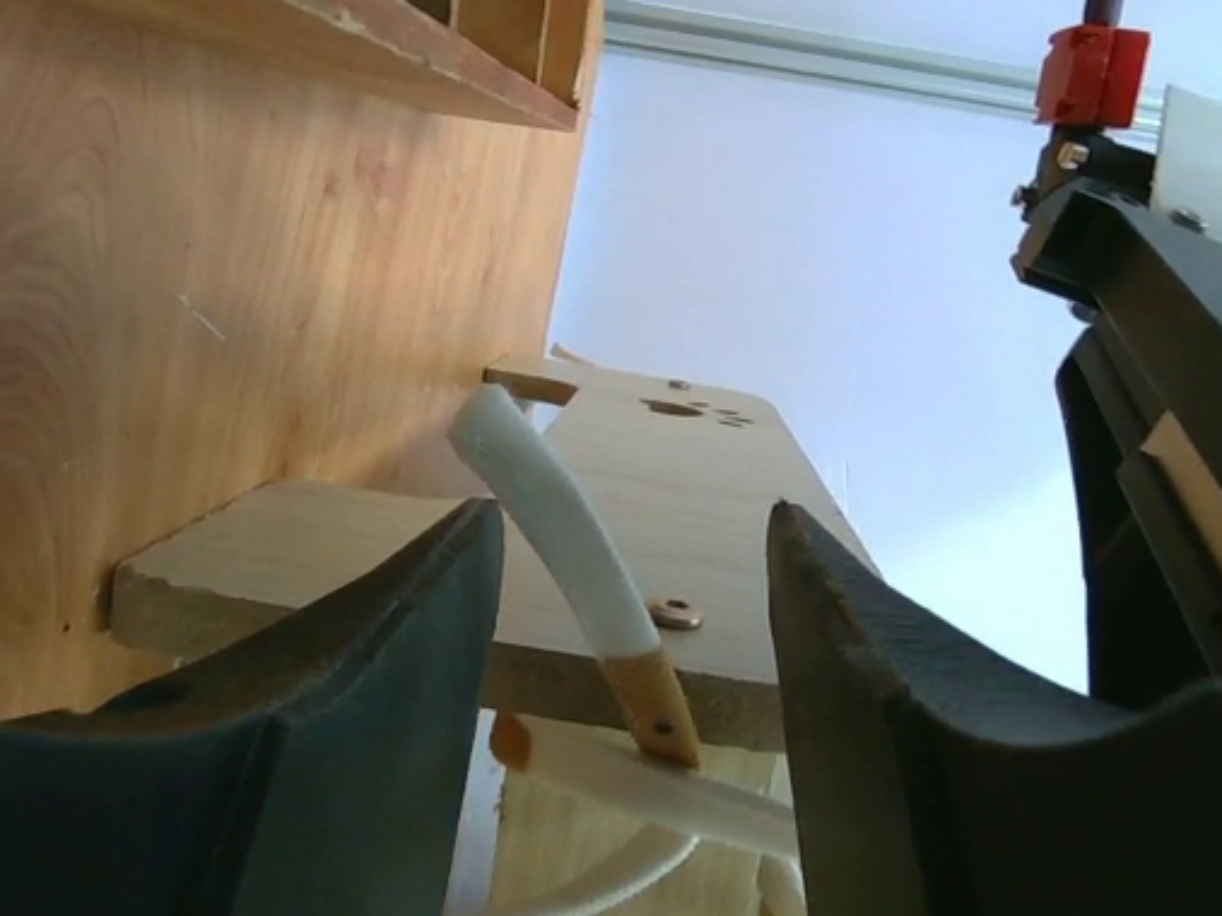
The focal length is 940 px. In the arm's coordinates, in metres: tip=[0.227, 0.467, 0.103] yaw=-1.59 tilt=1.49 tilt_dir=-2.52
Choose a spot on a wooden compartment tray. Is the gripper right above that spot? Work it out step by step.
Wooden compartment tray: pixel (367, 6)
Where the gripper would land: (74, 449)
Offset right in the image ≈ 0.068 m
Offset up in the image ≈ 0.026 m
Image right, in the arm's axes = (cos(yaw), sin(yaw)) = (cos(-1.59), sin(-1.59)) = (-0.019, -1.000)
Image up, in the arm's axes = (-sin(yaw), cos(yaw)) = (1.000, -0.019)
Move = offset right * image right + offset up * image up = 0.068 * (-0.019, -1.000) + 0.026 * (1.000, -0.019) = (0.025, -0.068) m
Goal = tip + move = (0.227, 0.467) + (0.025, -0.068) = (0.252, 0.399) m
Length of the move = sqrt(0.025^2 + (-0.068)^2) = 0.072 m
Lined up (within 0.02 m)? 0.072 >= 0.02, so no
